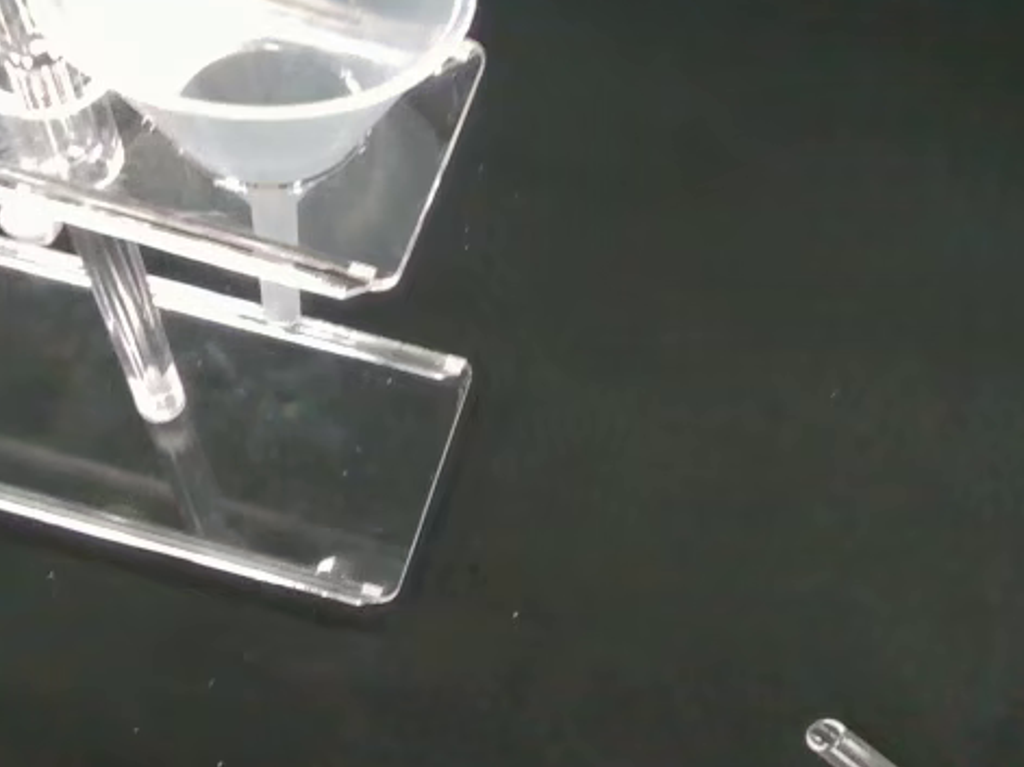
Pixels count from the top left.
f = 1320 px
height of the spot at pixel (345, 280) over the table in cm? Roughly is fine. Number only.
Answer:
17
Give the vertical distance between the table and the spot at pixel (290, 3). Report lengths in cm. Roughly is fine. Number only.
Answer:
19
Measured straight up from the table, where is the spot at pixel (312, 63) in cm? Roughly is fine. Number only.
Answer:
19
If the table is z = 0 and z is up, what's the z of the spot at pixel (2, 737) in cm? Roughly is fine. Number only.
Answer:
0
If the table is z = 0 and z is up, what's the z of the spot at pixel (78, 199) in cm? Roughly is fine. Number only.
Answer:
17
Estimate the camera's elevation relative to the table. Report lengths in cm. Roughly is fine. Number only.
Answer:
41
